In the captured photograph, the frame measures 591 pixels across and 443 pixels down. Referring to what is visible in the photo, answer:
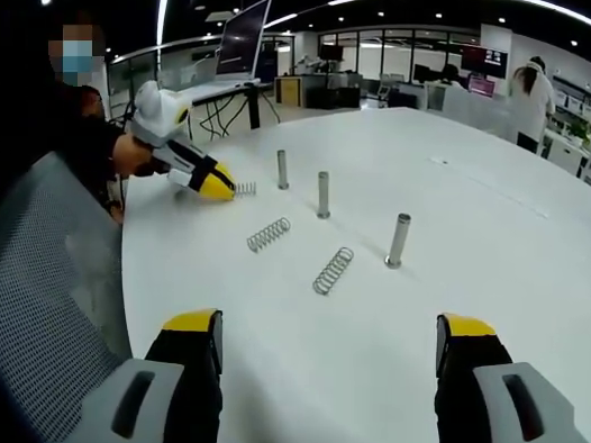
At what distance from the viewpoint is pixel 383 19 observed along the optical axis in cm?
399.6

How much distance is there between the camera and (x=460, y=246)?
229mm

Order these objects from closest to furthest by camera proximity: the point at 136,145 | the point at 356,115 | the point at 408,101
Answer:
the point at 136,145 → the point at 356,115 → the point at 408,101

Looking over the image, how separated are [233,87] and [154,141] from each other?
33.1 centimetres

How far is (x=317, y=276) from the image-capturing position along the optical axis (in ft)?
0.720

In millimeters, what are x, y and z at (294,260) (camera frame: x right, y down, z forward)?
(-1, 39, 238)

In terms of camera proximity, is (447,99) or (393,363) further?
(447,99)

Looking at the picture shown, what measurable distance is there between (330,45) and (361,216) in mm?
4961

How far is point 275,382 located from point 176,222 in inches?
9.79

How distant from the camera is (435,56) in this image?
3.864 m

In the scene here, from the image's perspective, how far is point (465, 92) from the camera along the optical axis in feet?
2.823

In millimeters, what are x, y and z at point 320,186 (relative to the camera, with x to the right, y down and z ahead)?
(29, -41, 269)

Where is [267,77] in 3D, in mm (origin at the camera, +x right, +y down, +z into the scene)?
(-816, -3710, 5332)

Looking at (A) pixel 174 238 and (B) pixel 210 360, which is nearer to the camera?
(B) pixel 210 360

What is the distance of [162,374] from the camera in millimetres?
60

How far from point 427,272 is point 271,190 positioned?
9.65 inches

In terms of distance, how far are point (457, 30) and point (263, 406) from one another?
645.3 centimetres

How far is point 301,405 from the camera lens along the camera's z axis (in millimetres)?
124

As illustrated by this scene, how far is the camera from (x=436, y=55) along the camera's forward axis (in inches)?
150.85

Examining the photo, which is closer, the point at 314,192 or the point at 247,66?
the point at 314,192

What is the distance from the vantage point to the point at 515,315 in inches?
5.54

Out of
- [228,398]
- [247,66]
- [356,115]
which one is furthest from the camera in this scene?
[356,115]

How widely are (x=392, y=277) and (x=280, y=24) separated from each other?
692.6 centimetres
